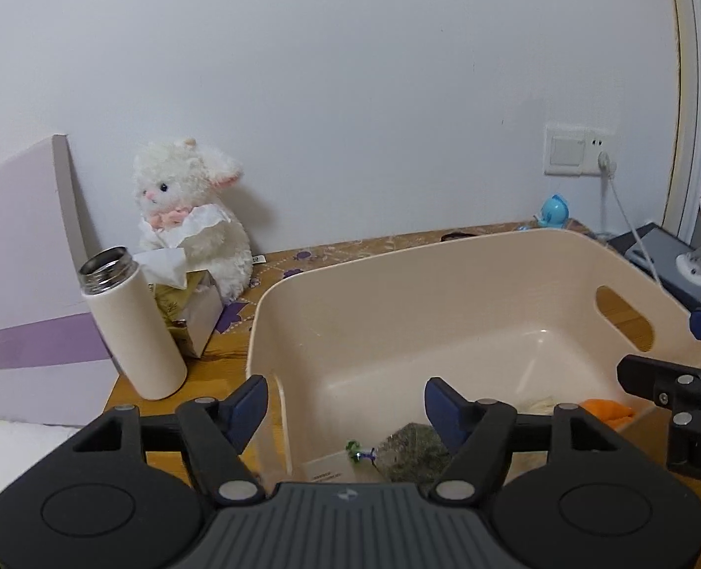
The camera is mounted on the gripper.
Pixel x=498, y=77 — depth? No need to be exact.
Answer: Roughly 18 inches from the viewpoint.
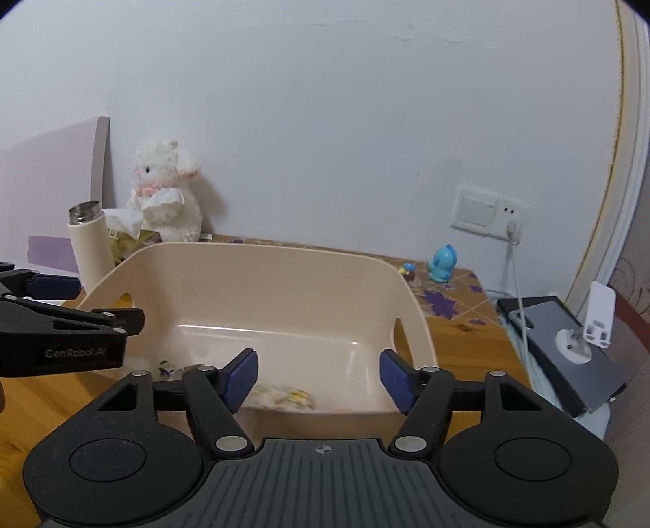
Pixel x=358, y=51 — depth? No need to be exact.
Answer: Roughly 16 inches from the viewpoint.
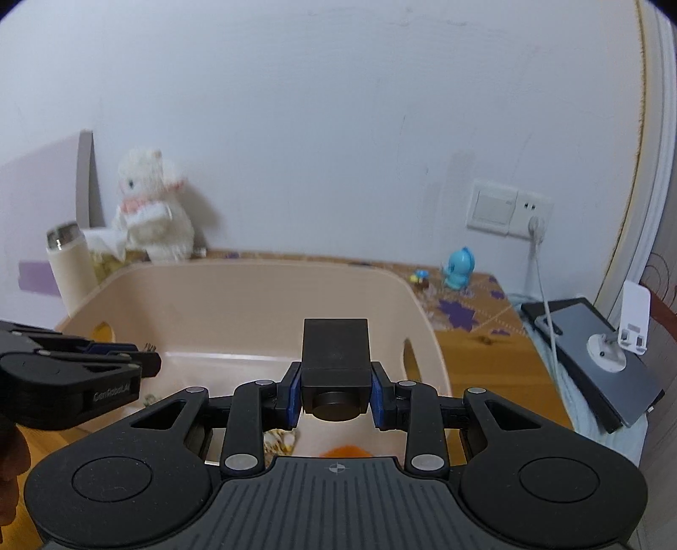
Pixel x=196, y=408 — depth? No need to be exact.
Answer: Roughly 3 inches from the viewpoint.
